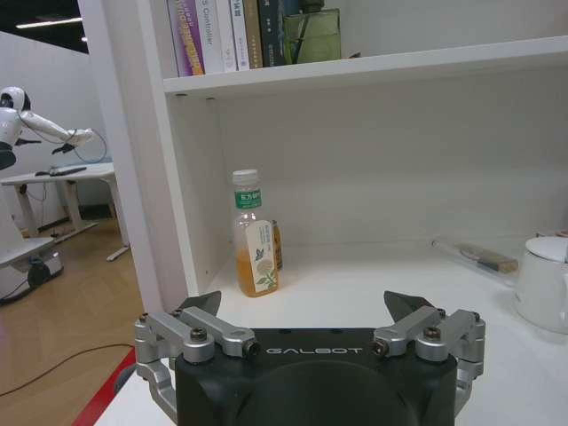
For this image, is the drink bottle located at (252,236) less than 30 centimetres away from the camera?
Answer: Nope.
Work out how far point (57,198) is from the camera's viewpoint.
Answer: 413 centimetres.
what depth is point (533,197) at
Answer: 70 centimetres.
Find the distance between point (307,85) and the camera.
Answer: 58 centimetres.
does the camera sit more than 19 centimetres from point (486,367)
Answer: Yep.
